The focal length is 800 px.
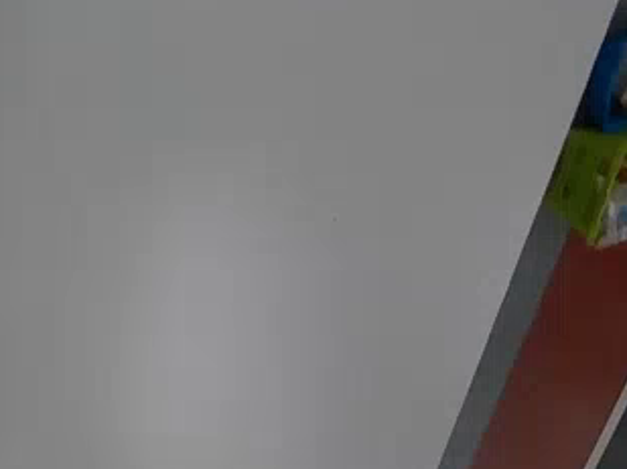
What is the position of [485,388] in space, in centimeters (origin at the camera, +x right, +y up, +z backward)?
(51.2, -46.4, -242.3)

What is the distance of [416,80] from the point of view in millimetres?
393

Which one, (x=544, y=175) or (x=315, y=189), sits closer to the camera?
(x=315, y=189)

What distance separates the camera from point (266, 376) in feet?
1.38

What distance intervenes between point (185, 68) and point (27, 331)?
0.12 meters

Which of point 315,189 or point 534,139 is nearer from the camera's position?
point 315,189

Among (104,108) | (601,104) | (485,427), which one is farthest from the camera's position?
(485,427)

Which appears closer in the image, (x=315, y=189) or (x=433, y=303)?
(x=315, y=189)

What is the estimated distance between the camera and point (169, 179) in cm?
32.8

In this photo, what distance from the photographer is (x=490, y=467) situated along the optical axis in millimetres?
2683

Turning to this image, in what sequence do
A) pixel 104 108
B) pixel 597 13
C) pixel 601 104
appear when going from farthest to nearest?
pixel 601 104 → pixel 597 13 → pixel 104 108

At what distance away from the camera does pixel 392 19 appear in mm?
367

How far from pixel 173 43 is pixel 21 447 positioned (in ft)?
0.61

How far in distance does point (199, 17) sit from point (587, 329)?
2.56 meters

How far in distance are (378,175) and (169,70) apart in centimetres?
13.7

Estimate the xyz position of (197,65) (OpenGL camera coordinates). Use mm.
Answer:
(-46, 66, -313)

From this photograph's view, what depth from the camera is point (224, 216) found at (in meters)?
0.35

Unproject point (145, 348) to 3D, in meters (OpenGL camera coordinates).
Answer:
(-0.077, -0.052, -0.360)

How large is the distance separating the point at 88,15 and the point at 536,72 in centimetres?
26.4

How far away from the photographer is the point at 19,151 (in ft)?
0.92

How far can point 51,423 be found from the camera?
344mm

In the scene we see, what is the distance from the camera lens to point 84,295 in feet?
1.07

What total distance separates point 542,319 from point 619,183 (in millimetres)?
647
